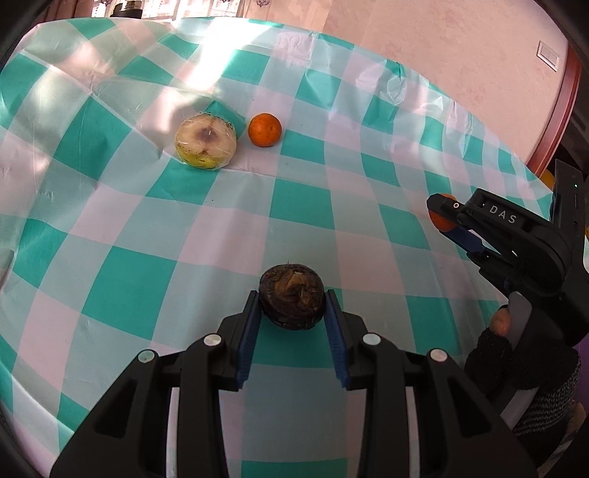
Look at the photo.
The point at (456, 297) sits 0.172 metres from the camera.
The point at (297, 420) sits 0.090 metres from the camera.
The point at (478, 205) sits 0.117 metres from the camera.
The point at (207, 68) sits 0.226 metres from the camera.
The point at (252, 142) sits 0.250 metres from the camera.
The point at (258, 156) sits 0.239 metres from the camera.
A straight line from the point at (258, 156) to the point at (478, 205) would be 0.218 metres long.
